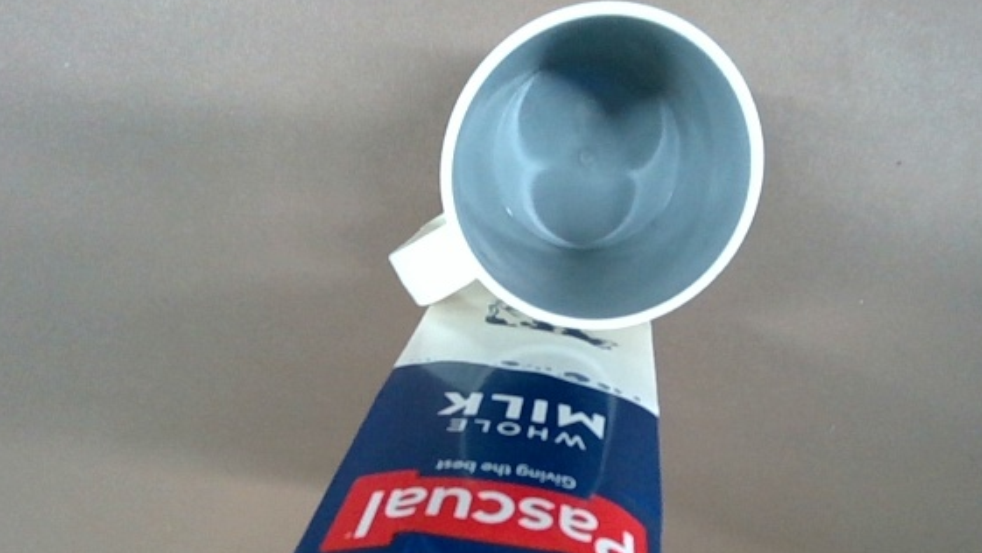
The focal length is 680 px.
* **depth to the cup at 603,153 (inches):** 10
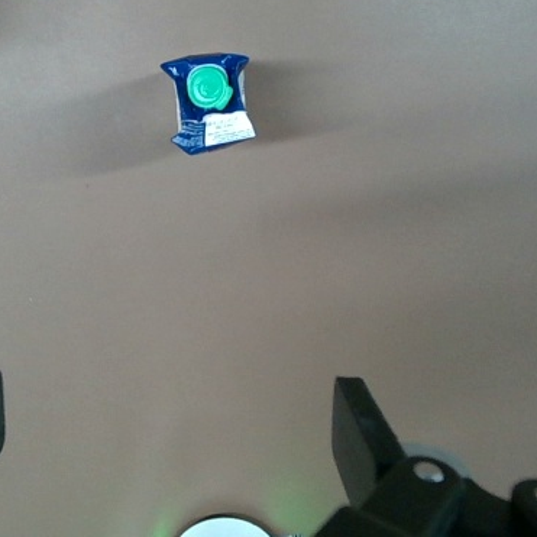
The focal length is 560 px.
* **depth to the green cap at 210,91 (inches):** 17
